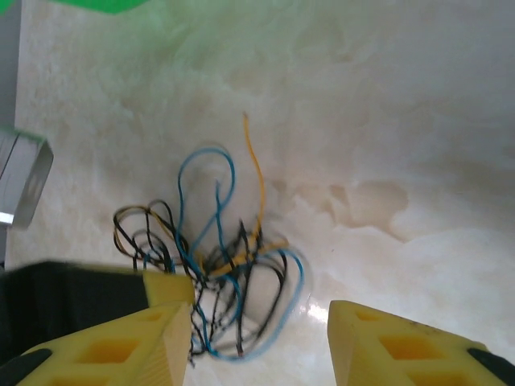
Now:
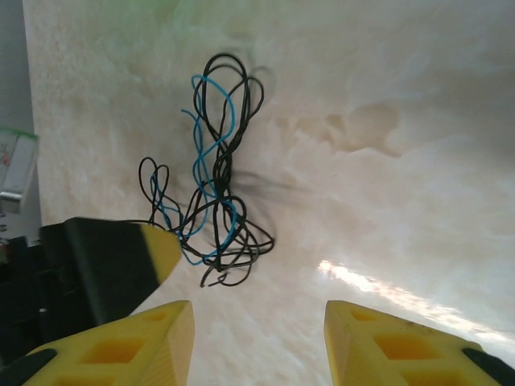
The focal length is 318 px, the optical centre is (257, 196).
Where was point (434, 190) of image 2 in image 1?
[443, 285]
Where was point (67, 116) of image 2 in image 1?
[49, 139]
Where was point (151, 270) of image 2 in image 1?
moved
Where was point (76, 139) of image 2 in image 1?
[55, 164]
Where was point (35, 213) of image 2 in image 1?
[0, 233]
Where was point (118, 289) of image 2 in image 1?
hidden
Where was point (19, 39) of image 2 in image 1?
[12, 54]
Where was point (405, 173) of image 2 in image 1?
[411, 260]
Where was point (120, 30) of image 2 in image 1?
[117, 62]
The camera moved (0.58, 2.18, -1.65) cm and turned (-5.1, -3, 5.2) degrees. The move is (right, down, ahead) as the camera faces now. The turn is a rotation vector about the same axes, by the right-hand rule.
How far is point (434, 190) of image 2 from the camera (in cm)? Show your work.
Same point in image 1: (443, 285)
Lens distortion: small
Corrected for the turn = (443, 285) rotated by (5.1, 3, -5.2) degrees = (469, 240)
Parallax in y = 240 - 190 = 50 px
Pixels from centre = 240 - 196 = 44 px
Depth = (focal length * move down - pixels from centre * move ahead) / parallax = (318 * 2.18 - 44 * (-1.65)) / 50 = (693.24 - (-72.6)) / 50 = 765.84 / 50 = 15.3 cm
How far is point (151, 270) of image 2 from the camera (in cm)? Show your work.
Same point in image 1: it moved, so can't triangulate
Estimated depth ≈ 16.7 cm
